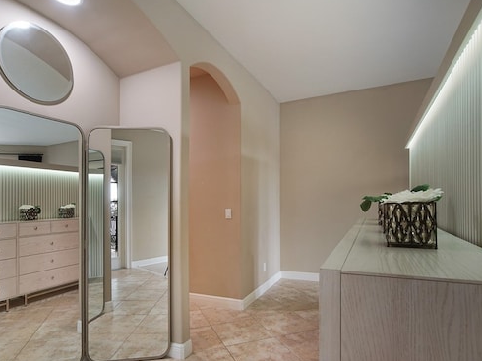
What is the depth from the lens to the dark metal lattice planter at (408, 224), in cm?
112.7
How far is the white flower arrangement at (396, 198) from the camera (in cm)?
115.4
